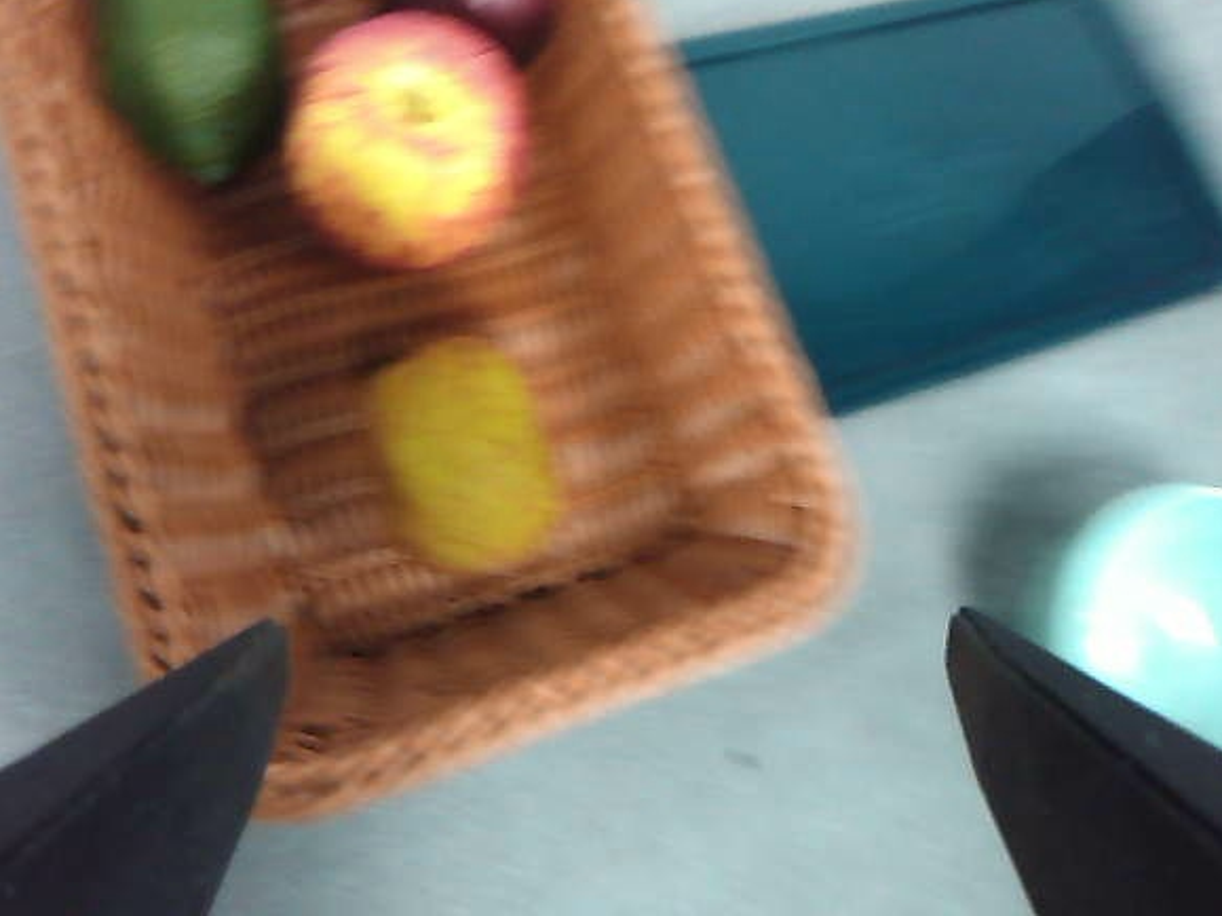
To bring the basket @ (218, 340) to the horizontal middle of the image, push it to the right.
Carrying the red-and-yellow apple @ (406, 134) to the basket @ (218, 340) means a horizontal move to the left in the frame.
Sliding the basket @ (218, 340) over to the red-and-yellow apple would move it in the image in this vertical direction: up.
